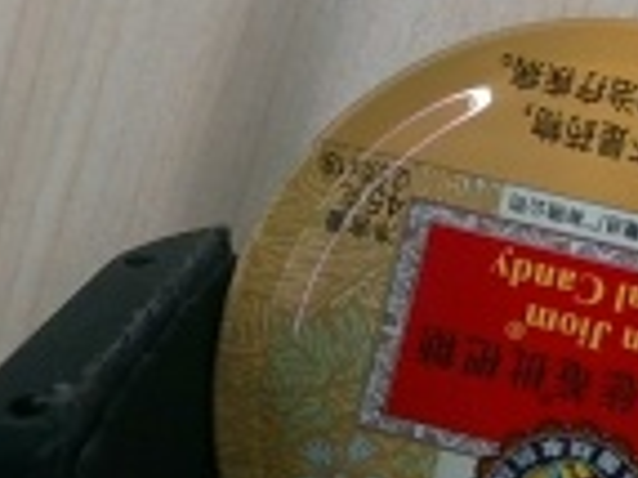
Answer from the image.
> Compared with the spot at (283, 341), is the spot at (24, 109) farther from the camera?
yep
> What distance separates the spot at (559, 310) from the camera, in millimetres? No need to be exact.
79
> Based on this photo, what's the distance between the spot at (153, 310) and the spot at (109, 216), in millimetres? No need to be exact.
43
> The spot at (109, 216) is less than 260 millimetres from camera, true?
yep
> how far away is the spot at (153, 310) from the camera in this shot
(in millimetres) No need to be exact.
83
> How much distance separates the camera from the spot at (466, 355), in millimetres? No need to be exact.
80
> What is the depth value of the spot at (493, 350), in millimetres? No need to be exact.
80
